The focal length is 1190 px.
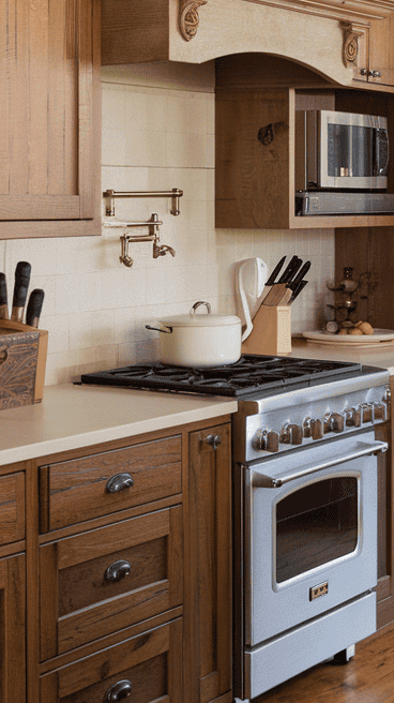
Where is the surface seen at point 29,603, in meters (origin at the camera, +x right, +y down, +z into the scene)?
(-0.36, 0.53, 2.59)

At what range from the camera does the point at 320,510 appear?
351 centimetres

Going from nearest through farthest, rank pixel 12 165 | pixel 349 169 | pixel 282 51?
pixel 12 165
pixel 282 51
pixel 349 169

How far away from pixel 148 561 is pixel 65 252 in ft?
3.25

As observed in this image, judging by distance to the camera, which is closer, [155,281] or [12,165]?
[12,165]

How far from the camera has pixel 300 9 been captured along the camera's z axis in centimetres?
355

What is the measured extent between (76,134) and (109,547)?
1.06 metres

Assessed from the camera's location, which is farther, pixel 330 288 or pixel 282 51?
pixel 330 288

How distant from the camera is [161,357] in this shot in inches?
143

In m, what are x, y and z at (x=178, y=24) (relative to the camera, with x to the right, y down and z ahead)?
(-0.05, -0.87, 3.10)

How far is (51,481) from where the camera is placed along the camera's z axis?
2606mm

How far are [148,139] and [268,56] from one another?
1.58 ft

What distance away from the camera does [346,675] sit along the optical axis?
367 centimetres

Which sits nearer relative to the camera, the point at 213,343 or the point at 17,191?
the point at 17,191

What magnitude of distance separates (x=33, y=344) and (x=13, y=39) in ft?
2.49

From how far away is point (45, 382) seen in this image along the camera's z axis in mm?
3435

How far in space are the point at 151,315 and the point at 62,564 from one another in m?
1.32

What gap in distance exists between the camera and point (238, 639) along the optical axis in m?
3.25

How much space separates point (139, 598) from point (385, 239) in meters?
2.33

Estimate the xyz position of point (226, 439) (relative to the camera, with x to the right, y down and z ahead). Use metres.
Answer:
(0.08, 0.23, 3.16)

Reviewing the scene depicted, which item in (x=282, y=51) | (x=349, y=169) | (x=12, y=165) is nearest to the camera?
(x=12, y=165)

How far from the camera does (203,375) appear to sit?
11.4 feet

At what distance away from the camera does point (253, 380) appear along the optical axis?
336cm
